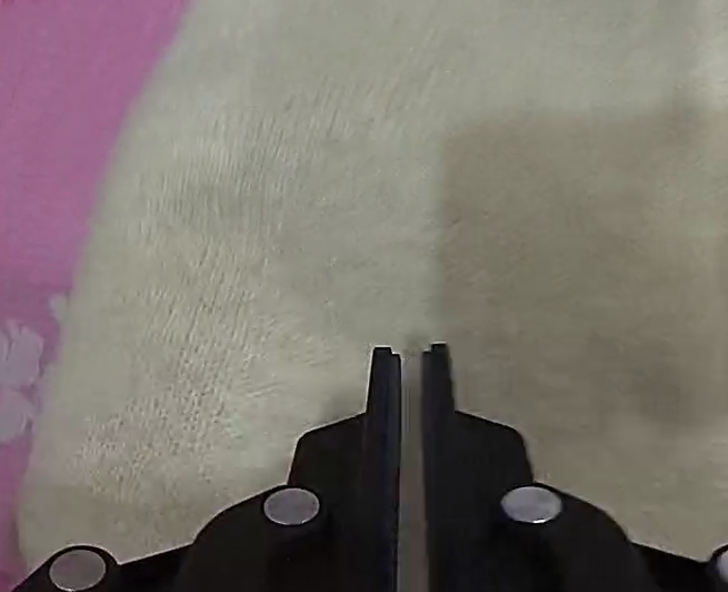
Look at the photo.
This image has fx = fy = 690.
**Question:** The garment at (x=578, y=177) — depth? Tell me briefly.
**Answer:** Approximately 137 millimetres.

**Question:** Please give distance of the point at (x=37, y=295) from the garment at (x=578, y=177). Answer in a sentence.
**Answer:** That's roughly 223 millimetres.

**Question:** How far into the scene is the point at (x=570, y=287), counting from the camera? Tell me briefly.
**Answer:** 133 millimetres, roughly.

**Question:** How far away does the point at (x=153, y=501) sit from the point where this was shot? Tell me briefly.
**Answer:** 141 millimetres.

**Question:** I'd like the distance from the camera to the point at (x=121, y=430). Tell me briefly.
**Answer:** Around 149 millimetres.

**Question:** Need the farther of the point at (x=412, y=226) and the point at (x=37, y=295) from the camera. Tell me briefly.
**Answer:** the point at (x=37, y=295)

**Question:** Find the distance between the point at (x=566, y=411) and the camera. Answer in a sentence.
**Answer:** The camera is 128 millimetres from the point at (x=566, y=411).

